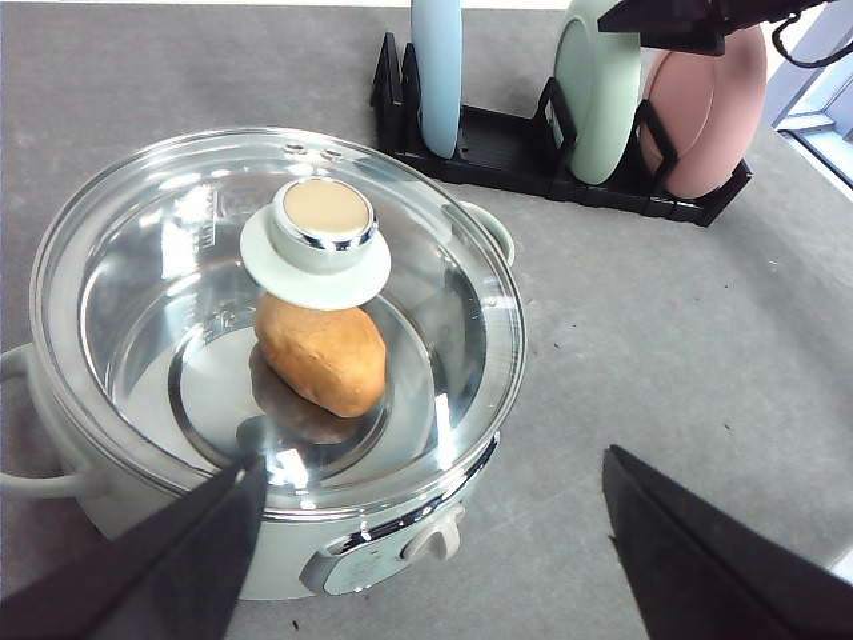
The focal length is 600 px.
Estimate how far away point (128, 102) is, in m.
0.564
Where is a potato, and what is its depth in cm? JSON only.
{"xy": [327, 354], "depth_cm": 33.9}
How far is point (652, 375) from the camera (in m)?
0.554
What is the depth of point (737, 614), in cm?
7.9
